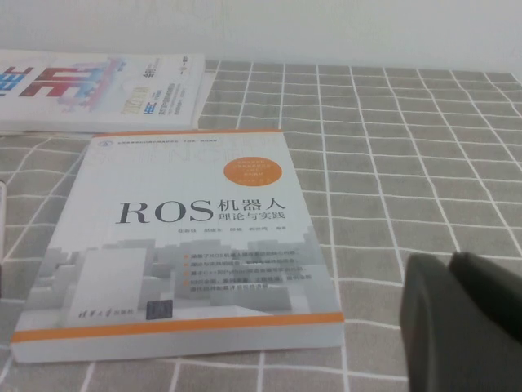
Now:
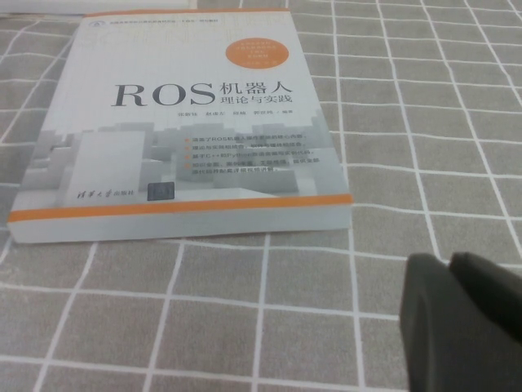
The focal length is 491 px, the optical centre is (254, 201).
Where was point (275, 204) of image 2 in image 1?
[269, 323]
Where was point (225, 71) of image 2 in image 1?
[223, 188]
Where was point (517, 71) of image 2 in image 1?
[496, 187]
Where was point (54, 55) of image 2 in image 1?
[63, 171]
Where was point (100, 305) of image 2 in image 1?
out of view
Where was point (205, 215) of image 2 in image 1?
[202, 334]
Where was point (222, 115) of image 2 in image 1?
[219, 231]
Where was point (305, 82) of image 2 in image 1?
[297, 199]
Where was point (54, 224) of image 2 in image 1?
[54, 344]
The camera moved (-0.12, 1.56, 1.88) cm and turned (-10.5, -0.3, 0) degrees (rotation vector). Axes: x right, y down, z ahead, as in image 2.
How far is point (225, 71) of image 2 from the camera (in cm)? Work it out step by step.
Same point in image 1: (223, 188)
Lens distortion: small
Corrected for the turn = (223, 188) rotated by (10.5, 0.3, 0) degrees = (225, 97)
Disparity in y = 97 − 71 = 26 px
Pixels from centre = 97 − 201 = -104 px
Depth = (focal length × move down − pixels from centre × move ahead) / disparity = (491 × 1.56 − (-104) × 1.88) / 26 = (765.96 − (-195.52)) / 26 = 961.48 / 26 = 37.0 cm
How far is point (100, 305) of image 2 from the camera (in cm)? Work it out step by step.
Same point in image 1: out of view, so can't triangulate
Estimated depth ≈ 25.1 cm
